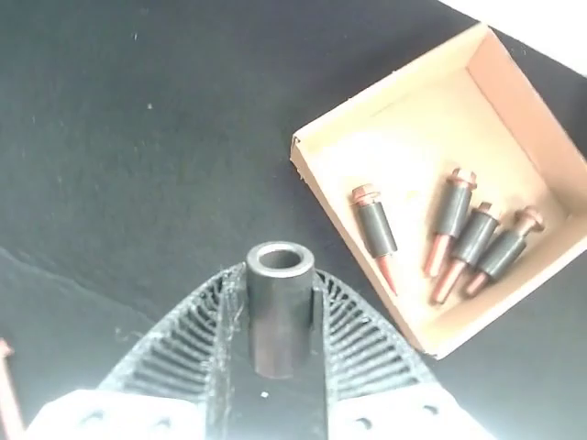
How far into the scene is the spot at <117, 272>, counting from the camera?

around 0.280 meters

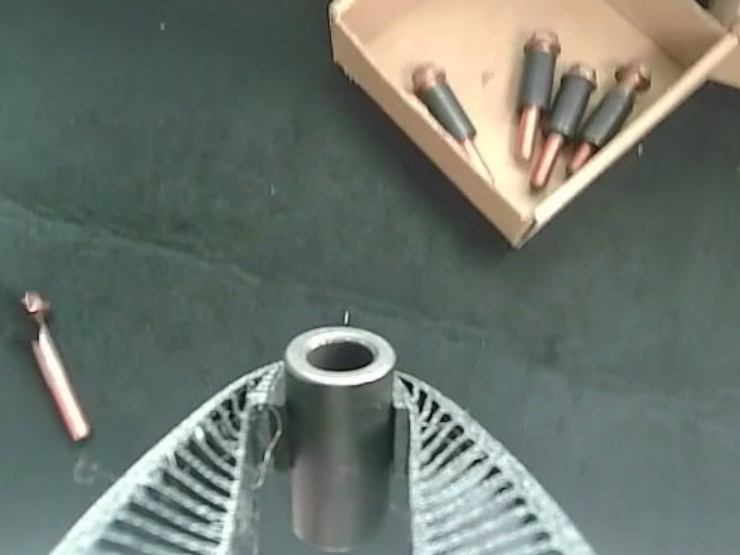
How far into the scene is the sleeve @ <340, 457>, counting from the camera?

around 0.121 meters

